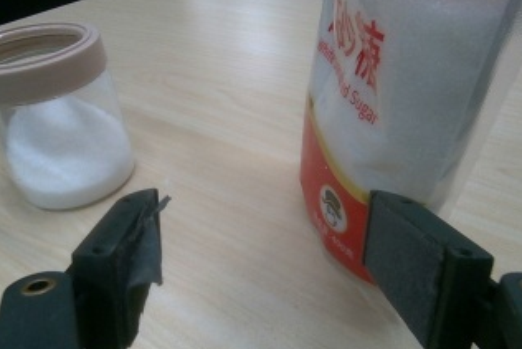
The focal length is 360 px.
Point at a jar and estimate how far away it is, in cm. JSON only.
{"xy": [28, 73], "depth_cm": 16.7}
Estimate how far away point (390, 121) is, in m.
0.119
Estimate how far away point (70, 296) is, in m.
0.062
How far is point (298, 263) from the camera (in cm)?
19.0
